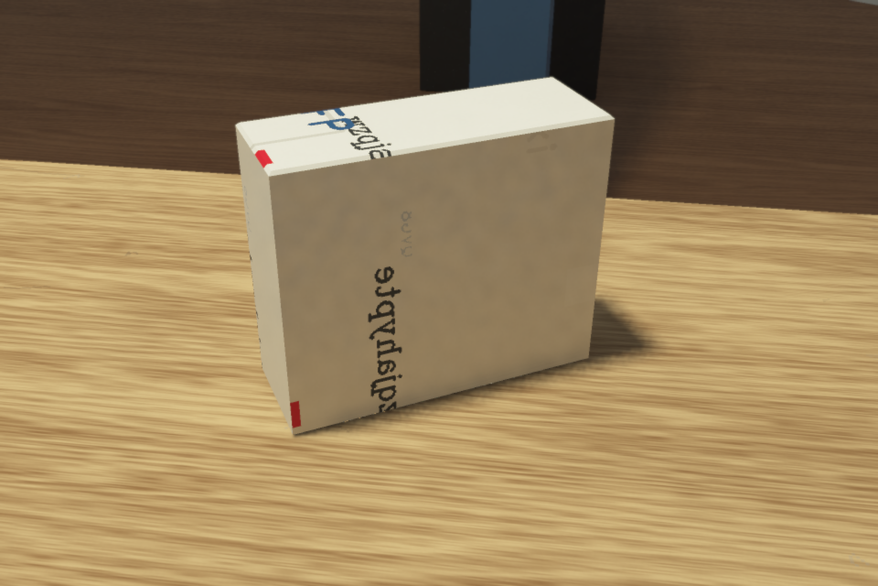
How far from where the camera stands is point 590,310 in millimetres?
256

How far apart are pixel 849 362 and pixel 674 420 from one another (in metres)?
0.06

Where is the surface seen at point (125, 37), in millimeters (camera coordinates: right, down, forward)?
(-816, -664, 2526)

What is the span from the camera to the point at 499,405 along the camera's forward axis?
0.25m

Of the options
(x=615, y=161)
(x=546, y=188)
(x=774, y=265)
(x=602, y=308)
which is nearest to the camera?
(x=546, y=188)

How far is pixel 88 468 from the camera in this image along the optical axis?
8.93 inches

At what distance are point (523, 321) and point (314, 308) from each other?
0.188 feet

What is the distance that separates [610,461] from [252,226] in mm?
101

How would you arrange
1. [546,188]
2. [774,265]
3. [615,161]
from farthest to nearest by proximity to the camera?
[615,161] → [774,265] → [546,188]

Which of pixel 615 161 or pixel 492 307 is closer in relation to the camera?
pixel 492 307

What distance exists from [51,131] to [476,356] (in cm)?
195.8

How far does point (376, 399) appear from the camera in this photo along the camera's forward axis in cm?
24.1

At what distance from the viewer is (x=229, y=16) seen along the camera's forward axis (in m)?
2.70

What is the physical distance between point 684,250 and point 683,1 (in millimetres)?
2760

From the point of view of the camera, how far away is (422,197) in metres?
0.22

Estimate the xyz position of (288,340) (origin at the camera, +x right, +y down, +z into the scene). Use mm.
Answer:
(-34, 11, 222)

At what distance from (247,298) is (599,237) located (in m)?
0.11

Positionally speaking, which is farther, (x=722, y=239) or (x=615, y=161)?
(x=615, y=161)

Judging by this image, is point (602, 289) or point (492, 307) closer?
point (492, 307)

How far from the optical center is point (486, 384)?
254 mm

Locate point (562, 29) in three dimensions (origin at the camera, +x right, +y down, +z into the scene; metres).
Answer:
(0.268, -0.568, 2.094)

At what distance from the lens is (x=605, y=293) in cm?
29.4

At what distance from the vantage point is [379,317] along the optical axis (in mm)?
229
